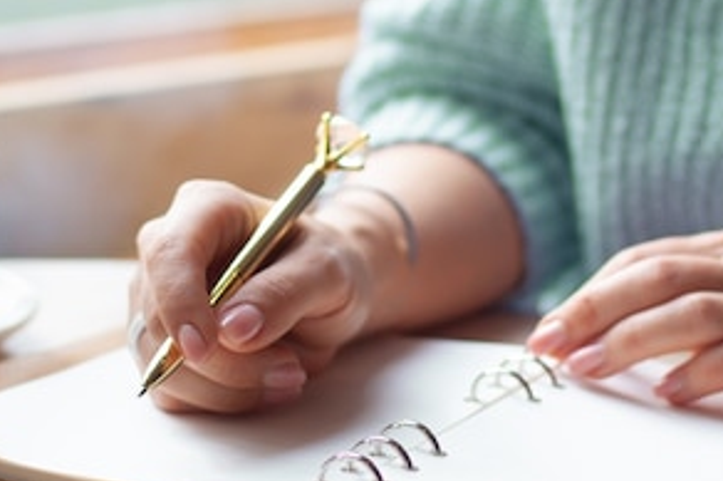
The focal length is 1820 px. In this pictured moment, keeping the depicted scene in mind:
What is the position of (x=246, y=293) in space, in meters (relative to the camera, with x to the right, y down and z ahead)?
(-0.05, 0.02, 0.84)

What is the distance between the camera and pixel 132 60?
1639 mm

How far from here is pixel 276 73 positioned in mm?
1607

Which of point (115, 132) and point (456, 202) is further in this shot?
point (115, 132)

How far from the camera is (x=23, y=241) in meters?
1.48

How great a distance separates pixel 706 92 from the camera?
116 cm

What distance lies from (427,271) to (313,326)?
0.13 m

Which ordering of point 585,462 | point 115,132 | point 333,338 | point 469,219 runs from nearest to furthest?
1. point 585,462
2. point 333,338
3. point 469,219
4. point 115,132

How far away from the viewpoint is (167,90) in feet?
5.03

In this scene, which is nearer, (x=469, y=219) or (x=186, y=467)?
(x=186, y=467)

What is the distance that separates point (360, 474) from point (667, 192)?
48 cm

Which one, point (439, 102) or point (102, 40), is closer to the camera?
point (439, 102)

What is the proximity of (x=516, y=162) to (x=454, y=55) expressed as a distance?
9cm

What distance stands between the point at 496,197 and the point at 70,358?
297 millimetres

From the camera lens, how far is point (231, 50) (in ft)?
5.67

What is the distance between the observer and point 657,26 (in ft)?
3.86

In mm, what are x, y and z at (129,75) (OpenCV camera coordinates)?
(-196, -140, 1553)

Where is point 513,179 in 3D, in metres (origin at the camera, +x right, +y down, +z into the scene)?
(0.10, -0.04, 1.15)

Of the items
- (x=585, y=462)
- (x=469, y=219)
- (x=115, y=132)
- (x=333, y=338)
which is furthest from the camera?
(x=115, y=132)

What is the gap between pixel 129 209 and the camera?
1.53 metres

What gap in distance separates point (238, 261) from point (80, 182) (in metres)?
0.68

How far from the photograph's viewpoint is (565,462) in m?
0.76

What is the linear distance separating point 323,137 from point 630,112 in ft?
1.27
